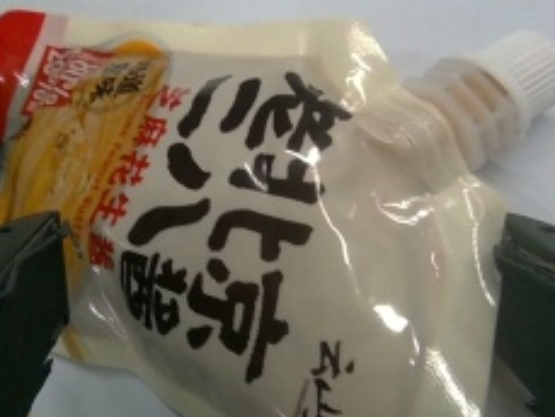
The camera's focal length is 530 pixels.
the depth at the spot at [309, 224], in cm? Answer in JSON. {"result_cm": 9.9}
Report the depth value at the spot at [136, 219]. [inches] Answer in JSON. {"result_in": 4.4}
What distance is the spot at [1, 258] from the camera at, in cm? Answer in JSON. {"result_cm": 7.7}
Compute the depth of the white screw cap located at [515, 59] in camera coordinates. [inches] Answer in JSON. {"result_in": 4.4}
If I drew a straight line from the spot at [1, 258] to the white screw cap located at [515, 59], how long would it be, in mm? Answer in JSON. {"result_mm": 104}
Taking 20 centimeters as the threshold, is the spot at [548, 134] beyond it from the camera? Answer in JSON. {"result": false}
